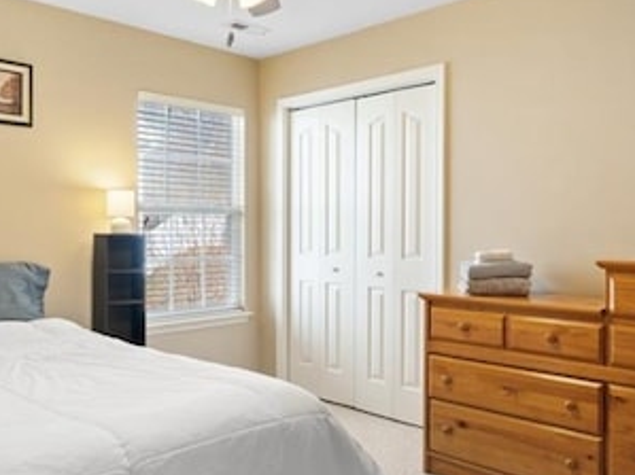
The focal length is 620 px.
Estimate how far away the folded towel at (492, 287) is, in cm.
293.9
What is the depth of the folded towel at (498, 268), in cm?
296.1
